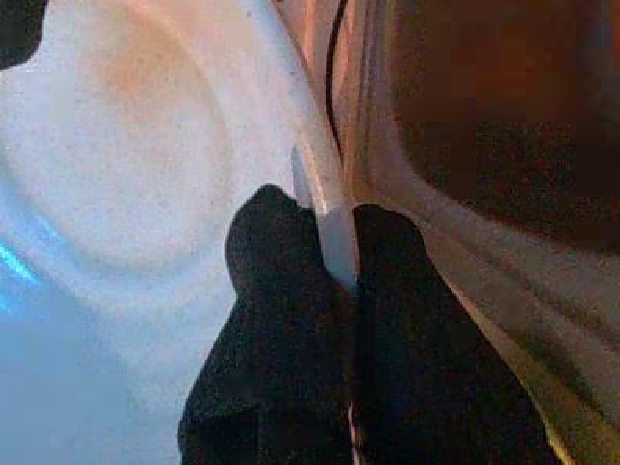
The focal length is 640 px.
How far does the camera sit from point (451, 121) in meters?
0.395

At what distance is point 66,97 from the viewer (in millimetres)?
142

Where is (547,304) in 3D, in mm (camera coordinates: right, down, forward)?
(77, 24, 211)

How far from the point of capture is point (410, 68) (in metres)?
0.412

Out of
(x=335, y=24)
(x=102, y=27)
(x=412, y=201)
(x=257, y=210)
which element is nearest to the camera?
(x=257, y=210)

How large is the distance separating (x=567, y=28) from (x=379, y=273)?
39.2 centimetres

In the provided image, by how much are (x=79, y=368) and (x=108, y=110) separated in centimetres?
6.5

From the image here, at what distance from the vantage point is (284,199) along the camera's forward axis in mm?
87

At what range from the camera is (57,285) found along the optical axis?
6.36 inches

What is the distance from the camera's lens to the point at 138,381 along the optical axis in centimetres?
15.1

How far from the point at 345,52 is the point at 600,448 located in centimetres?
37.2

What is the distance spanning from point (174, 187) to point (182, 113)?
18 millimetres

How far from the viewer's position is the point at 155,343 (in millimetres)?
151

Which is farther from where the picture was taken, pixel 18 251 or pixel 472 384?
pixel 18 251

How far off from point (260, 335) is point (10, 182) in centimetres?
11.7

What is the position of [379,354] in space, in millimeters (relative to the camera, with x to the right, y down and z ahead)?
(8, 13, 71)

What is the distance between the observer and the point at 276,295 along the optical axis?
71mm

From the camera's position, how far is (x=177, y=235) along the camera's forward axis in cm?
14.5

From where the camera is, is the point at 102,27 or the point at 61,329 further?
the point at 61,329

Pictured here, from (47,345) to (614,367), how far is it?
14.9cm

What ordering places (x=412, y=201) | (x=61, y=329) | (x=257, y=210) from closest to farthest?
1. (x=257, y=210)
2. (x=61, y=329)
3. (x=412, y=201)

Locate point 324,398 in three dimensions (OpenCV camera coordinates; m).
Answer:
(0.001, 0.016, 0.063)

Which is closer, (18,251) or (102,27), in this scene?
(102,27)
